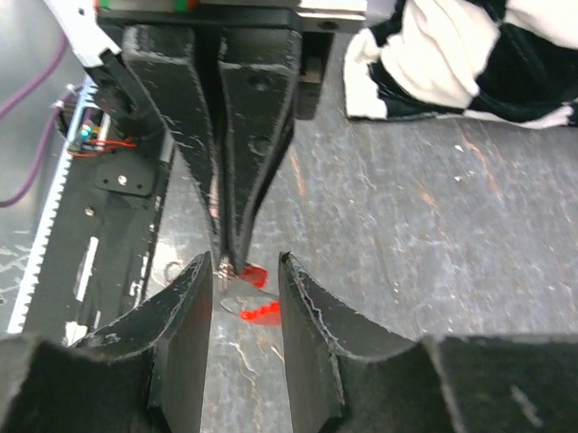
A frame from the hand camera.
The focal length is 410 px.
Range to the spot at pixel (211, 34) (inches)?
Depth: 4.7 in.

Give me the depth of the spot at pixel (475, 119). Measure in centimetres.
Estimated at 61.7 cm.

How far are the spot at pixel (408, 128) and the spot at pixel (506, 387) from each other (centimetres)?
That's roughly 59.0 cm.

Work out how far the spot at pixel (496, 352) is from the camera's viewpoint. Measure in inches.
The depth is 1.4 in.

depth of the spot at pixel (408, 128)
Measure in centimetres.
Maybe 58.9 cm.

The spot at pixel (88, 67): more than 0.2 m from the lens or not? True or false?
true

